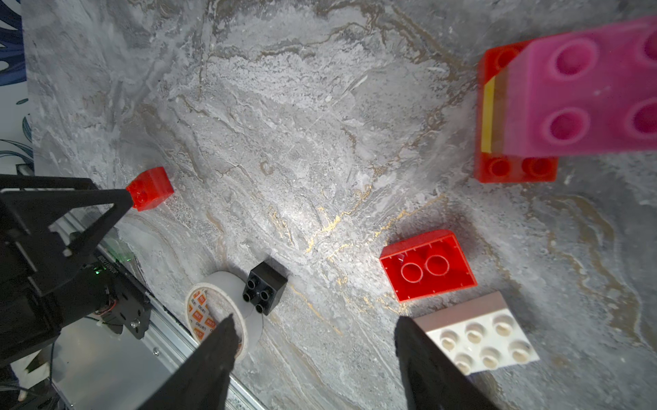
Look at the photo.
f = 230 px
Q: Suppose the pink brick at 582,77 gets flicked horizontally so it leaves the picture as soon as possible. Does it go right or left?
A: right
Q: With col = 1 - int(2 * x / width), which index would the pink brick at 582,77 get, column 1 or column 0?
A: column 0
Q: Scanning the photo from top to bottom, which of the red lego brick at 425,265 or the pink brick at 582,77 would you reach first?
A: the pink brick
